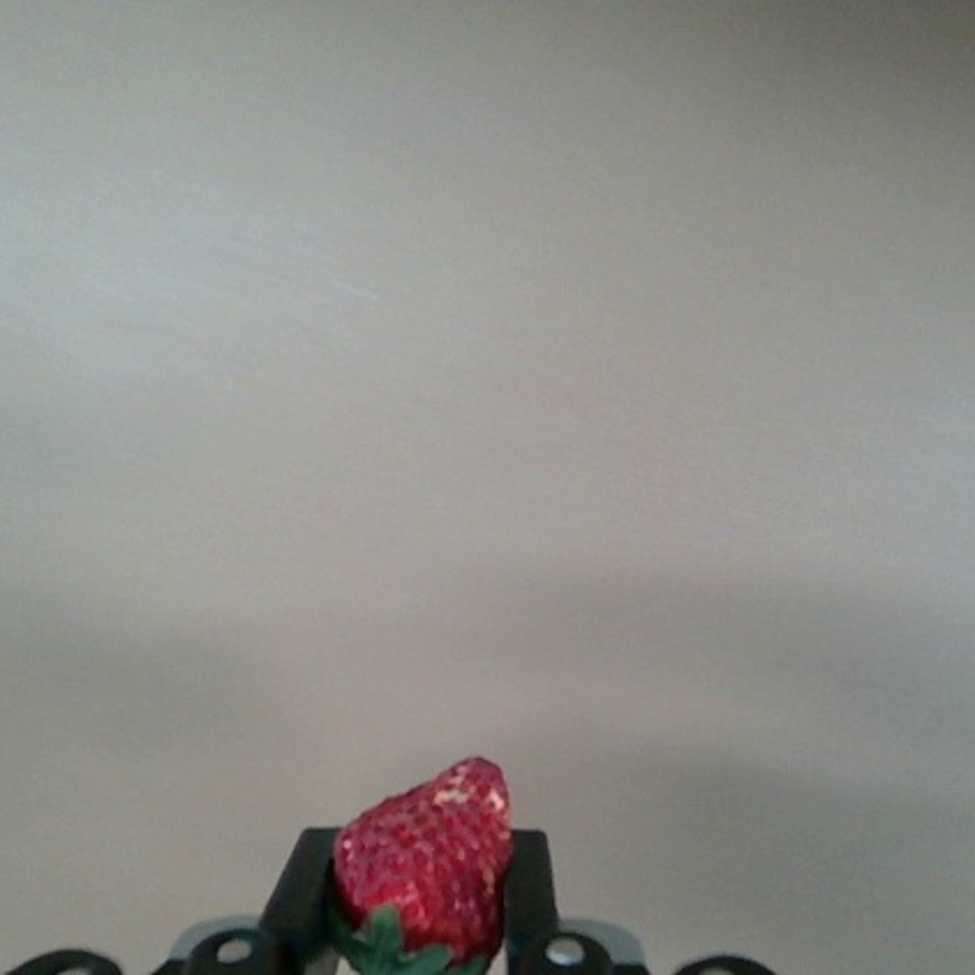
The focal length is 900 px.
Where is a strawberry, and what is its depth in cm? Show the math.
Location: (426, 879)
Edge pixels: (330, 873), (503, 884)
Apparent span = sqrt((503 - 330)^2 + (884 - 873)^2) = 173 px
Physical span: about 2.7 cm
Depth = focal length * physical span / apparent span = 900 * 2.7 / 173 = 14.0 cm
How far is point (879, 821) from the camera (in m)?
0.30
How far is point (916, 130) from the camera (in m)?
0.27
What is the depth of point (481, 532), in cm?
28.9
